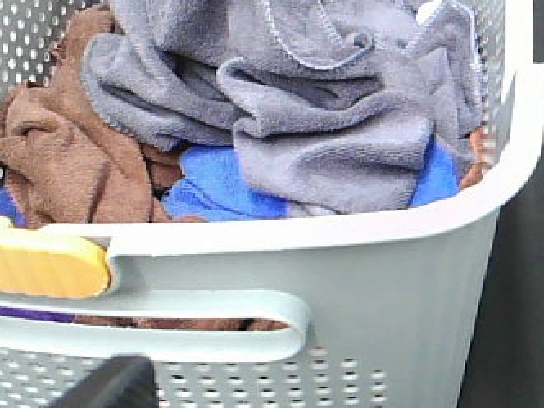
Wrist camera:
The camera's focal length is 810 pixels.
What's the forward offset of the grey basket located at [364, 308] from the fingertips along the tool axis (m)? Number only. -> 0.123
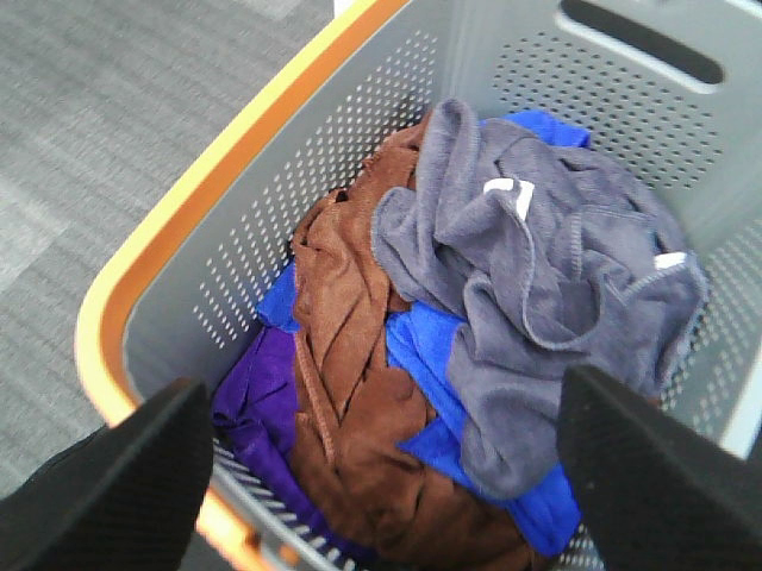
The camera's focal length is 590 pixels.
What's the forward offset of the perforated grey basket located at [358, 132] from the fingertips along the tool axis (m)? Number only. -> 0.307
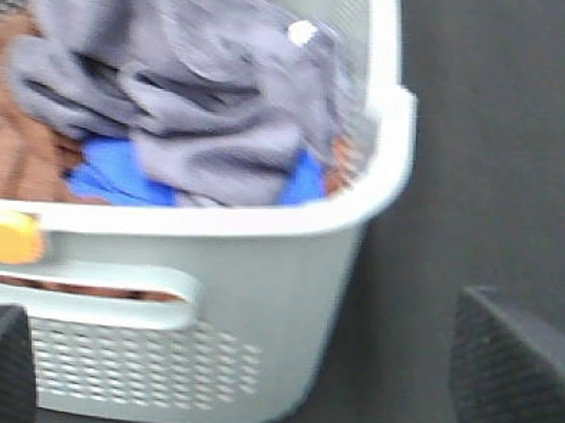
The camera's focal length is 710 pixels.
What's the forward offset of the grey perforated basket located at [253, 291] from the fingertips along the tool axis (m)? Number only. -> 0.126
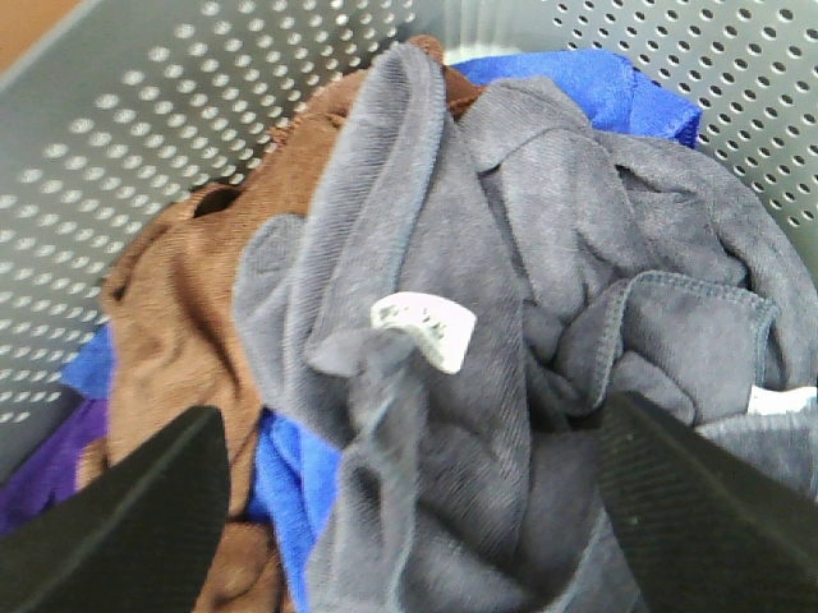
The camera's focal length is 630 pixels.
What's the forward offset of the grey perforated basket located at [142, 115] from the fingertips along the tool axis (m)? Number only. -> 0.109
